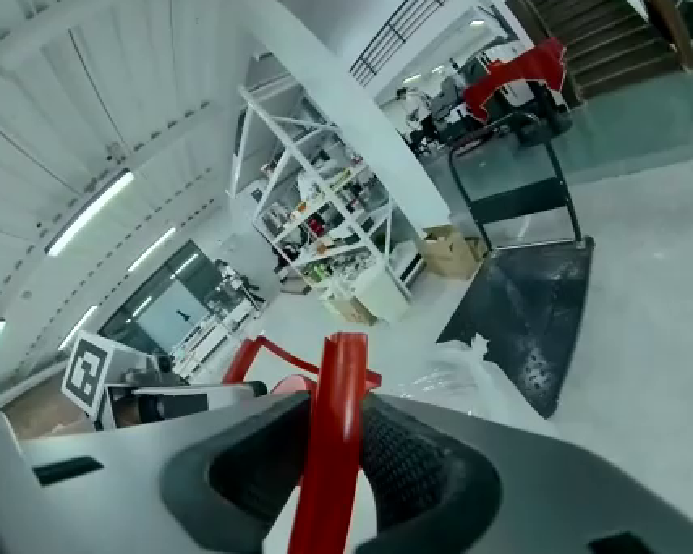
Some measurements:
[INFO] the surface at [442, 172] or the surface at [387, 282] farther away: the surface at [442, 172]
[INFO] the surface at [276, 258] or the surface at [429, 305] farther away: the surface at [276, 258]
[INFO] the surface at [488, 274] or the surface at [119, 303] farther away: the surface at [119, 303]
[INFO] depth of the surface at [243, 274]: 5.94 m
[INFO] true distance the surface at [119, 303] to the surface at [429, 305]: 6.72 m
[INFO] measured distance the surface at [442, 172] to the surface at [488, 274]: 2.68 m
